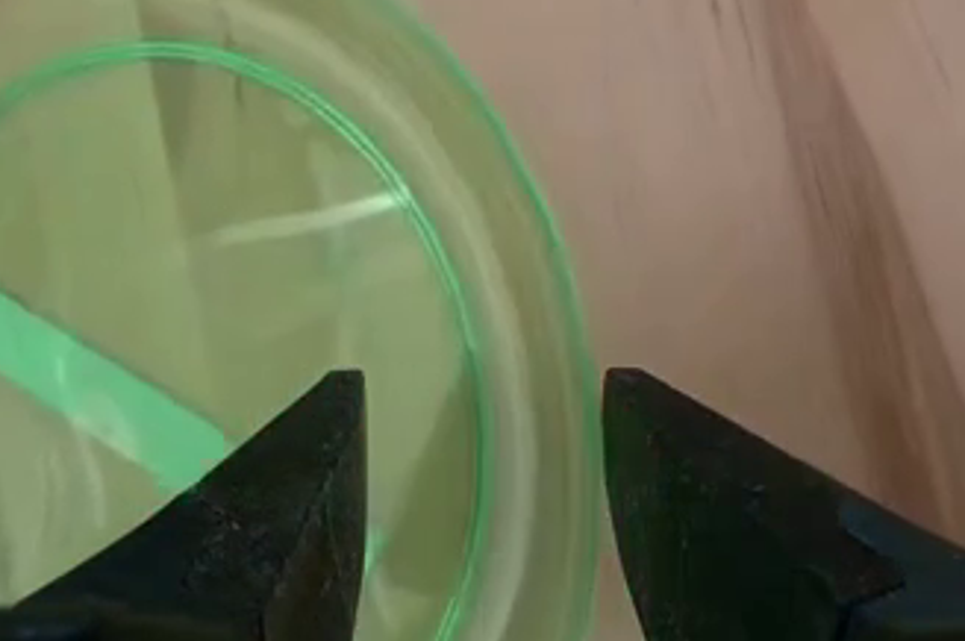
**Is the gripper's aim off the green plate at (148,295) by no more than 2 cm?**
No

